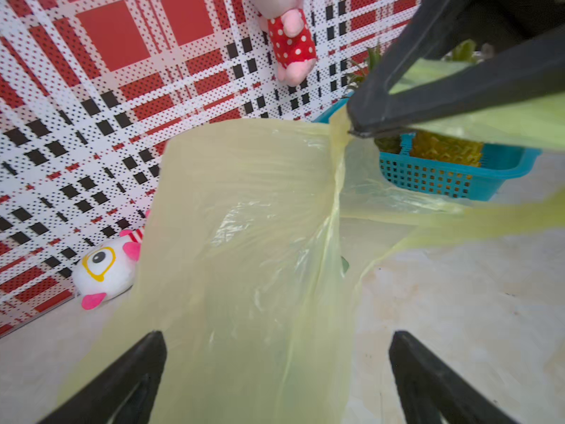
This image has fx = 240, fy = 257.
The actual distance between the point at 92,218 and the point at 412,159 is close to 57.7 centimetres.
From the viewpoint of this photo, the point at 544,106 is 7.8 centimetres away.
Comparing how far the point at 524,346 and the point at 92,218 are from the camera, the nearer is the point at 524,346.
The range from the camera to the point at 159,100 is 41.9 centimetres.
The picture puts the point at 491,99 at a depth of 7.9 centimetres.
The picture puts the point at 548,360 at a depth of 24.3 centimetres.
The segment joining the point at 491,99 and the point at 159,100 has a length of 47.2 centimetres.
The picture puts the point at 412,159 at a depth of 35.0 centimetres.
